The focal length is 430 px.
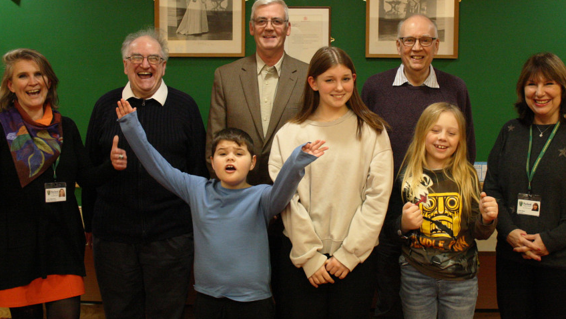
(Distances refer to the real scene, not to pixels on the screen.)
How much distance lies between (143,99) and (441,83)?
5.05 ft

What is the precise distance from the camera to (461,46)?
304cm

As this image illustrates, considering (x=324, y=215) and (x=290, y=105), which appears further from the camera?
(x=290, y=105)

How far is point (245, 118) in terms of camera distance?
223 centimetres

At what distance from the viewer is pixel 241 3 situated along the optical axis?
3.06 meters

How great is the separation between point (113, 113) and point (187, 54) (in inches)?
44.8

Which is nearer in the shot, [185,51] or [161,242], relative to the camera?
[161,242]

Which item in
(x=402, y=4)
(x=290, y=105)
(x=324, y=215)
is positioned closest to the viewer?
(x=324, y=215)

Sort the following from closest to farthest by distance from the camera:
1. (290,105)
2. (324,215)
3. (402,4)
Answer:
(324,215) < (290,105) < (402,4)

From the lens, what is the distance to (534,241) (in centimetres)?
182

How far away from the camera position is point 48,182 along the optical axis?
1973mm

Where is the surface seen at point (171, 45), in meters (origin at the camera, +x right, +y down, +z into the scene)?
(-0.81, -0.84, 3.13)

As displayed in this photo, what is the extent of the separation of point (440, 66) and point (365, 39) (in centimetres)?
58

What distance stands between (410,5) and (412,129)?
1.32m

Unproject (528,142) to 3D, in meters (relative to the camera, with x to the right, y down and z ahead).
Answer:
(1.12, -0.08, 1.92)

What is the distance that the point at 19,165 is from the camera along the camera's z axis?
6.27 feet

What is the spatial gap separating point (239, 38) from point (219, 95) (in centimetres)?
97

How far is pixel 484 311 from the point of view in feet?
9.82

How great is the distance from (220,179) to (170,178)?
237 mm

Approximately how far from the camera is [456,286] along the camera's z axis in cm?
181

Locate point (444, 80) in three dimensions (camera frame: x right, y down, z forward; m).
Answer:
(0.86, -0.42, 2.25)

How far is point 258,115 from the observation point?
223 centimetres

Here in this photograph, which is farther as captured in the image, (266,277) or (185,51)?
(185,51)
